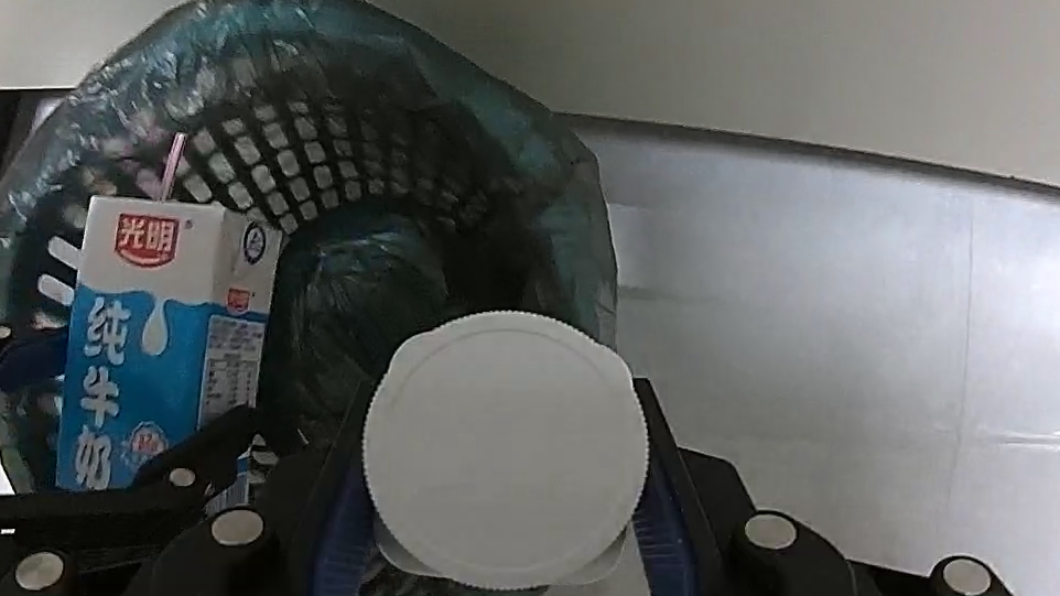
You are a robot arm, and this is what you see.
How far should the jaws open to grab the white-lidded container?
around 3.7 centimetres

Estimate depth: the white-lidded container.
around 8.5 centimetres

